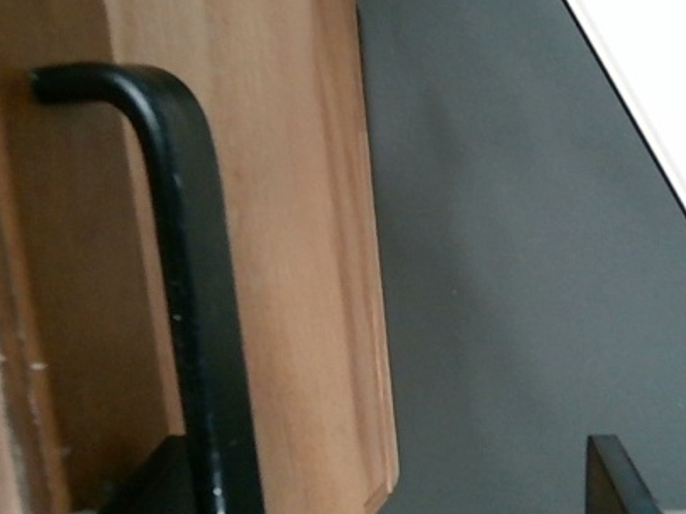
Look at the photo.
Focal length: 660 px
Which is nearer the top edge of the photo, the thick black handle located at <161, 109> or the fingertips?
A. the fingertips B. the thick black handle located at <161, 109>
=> B
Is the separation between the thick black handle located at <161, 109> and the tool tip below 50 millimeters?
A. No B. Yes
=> A
